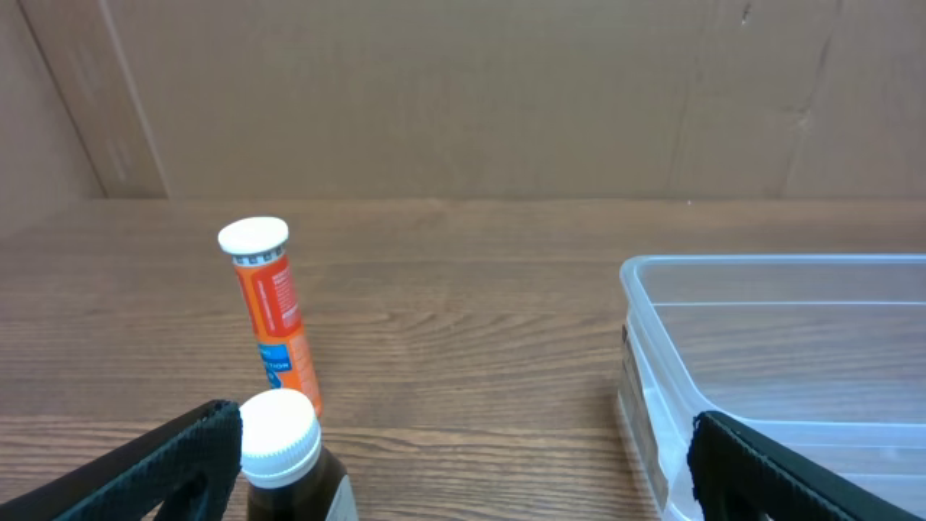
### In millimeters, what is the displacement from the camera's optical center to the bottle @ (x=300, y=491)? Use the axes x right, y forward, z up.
-59, 167, -82

